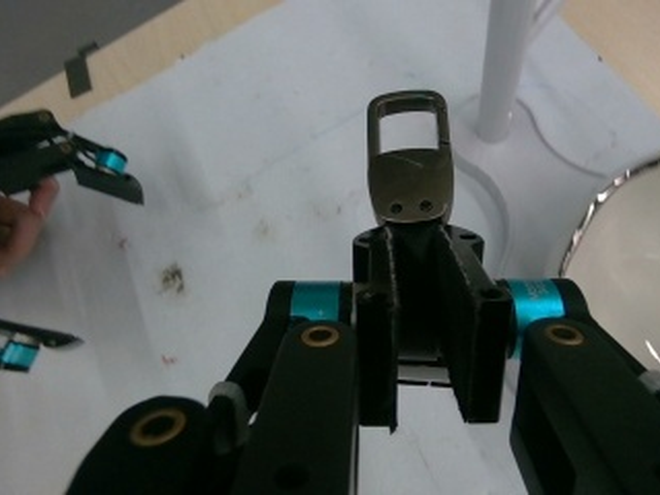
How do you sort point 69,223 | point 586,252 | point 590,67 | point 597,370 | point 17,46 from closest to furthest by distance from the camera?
point 597,370 → point 586,252 → point 590,67 → point 69,223 → point 17,46

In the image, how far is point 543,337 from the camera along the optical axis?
6.9 centimetres

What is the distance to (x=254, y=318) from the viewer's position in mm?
296

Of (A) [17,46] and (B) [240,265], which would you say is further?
(A) [17,46]

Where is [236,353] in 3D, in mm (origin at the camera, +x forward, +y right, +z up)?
(292, -60, -68)

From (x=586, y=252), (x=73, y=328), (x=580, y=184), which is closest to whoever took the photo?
(x=586, y=252)

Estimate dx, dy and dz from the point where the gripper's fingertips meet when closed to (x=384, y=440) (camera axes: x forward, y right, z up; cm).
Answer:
(14.2, 1.4, -10.2)

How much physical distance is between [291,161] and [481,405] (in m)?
0.268

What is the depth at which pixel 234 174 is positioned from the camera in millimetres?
336

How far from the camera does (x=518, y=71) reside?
0.225m

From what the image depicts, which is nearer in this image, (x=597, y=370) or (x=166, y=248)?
(x=597, y=370)

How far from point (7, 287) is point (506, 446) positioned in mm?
369

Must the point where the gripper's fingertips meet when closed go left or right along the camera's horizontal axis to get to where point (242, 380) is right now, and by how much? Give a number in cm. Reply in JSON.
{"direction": "left", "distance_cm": 3.2}

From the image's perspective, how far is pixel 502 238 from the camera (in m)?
0.265

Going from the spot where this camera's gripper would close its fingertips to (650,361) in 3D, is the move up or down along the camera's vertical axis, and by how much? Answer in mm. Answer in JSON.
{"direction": "down", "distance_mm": 52}

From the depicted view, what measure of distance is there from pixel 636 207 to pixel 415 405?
0.155 m

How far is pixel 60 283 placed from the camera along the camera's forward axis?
1.133 ft

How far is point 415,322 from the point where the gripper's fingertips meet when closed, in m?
0.011

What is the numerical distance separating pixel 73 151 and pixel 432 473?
28.3 cm

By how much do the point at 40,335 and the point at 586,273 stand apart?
289 mm

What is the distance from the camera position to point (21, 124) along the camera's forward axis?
0.886 feet

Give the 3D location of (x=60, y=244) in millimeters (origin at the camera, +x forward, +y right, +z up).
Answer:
(356, -204, 2)

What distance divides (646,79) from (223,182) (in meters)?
0.310

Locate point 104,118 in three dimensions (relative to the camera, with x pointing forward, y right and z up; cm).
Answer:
(38.7, -18.7, 10.7)

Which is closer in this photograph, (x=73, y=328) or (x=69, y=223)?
(x=73, y=328)

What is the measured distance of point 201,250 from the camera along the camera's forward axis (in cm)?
32.3

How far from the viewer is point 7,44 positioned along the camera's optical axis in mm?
1486
